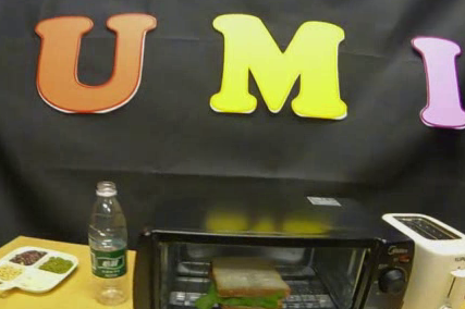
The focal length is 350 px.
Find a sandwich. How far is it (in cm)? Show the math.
Position in the image: (249, 291)
Edges: (209, 287), (290, 287)
Span in the image = 290 - 209 = 81 px
True span ~ 11.1 cm
Distance from the camera = focal length * true span / span in the image = 350 * 11.1 / 81 = 48.0 cm
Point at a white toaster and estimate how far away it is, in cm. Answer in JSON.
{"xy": [448, 252], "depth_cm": 39.1}
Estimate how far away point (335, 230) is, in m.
0.381
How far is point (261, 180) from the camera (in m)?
0.810
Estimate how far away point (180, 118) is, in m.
0.790
